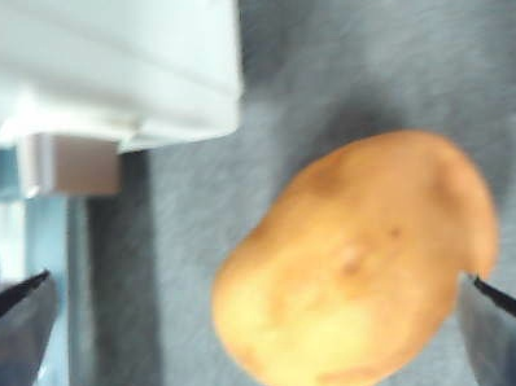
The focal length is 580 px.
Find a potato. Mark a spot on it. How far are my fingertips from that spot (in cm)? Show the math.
Where the fingertips would meet: at (266, 286), depth ≈ 13.4 cm
Potato: at (354, 261), depth ≈ 15.6 cm
Forward = object depth - fingertip depth = 15.6 - 13.4 = 2.2 cm
Right of the fingertips ≈ 2.4 cm
Down from the fingertips ≈ -0.3 cm
Distance = √(forward² + right² + down²) = √(2.2² + 2.4² + (-0.3)²) = 3.3 cm
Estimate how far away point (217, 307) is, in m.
0.179
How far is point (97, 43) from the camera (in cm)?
12.5
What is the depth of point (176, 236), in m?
0.238
